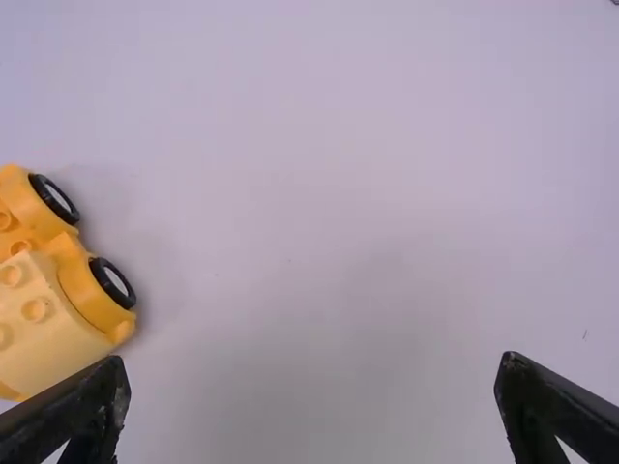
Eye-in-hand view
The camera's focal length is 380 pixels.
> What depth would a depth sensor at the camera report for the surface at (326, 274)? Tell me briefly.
I'd say 19.1 cm.
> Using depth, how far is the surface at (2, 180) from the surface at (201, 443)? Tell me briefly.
Estimated: 14.1 cm.
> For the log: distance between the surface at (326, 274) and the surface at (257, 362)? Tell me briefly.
Approximately 5.4 cm.
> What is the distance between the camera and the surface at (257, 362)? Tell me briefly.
It's about 17.9 cm away.
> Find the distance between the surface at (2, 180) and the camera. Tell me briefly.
That's 15.6 cm.
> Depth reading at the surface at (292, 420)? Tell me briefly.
Its depth is about 17.6 cm.
